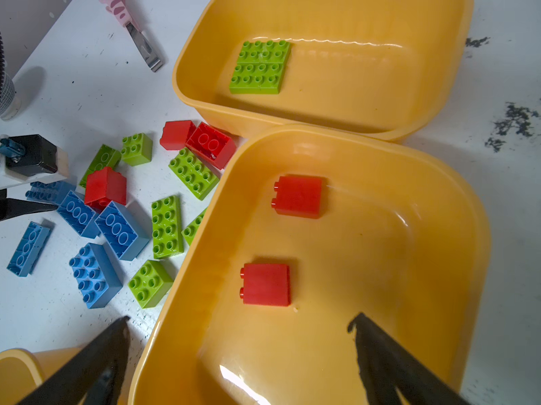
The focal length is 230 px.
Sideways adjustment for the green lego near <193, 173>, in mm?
left 55 mm
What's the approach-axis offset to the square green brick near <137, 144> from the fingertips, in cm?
23.5 cm
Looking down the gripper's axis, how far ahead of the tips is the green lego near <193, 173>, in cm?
19.0 cm
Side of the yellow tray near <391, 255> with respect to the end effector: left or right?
right
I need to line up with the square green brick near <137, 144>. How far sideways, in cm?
left 13.5 cm
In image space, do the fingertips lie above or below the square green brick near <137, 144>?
below
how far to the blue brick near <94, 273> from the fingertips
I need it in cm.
22.6 cm
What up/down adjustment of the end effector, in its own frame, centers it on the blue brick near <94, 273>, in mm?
down 93 mm
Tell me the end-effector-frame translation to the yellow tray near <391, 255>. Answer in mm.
right 122 mm; down 35 mm; forward 84 mm
